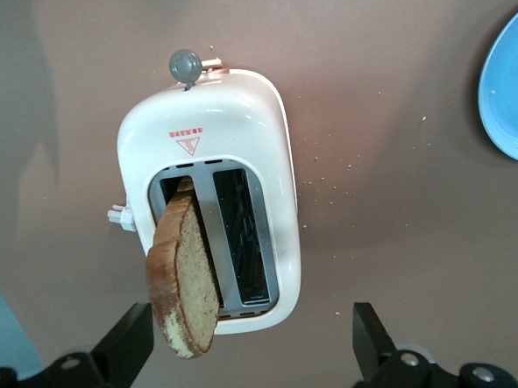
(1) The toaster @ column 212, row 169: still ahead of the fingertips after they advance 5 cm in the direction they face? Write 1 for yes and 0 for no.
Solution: 1
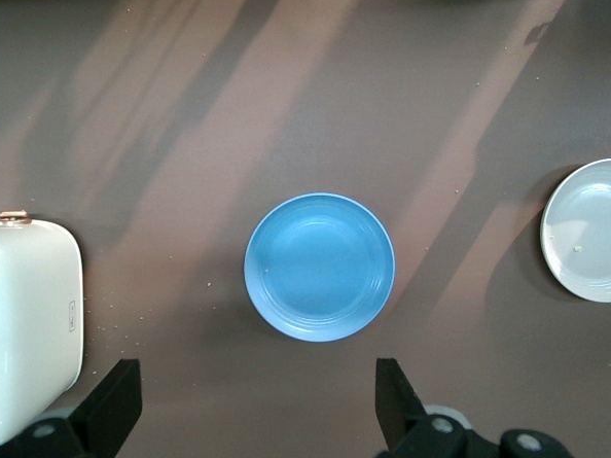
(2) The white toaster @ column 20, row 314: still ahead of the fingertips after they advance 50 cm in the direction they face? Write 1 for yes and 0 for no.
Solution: 0
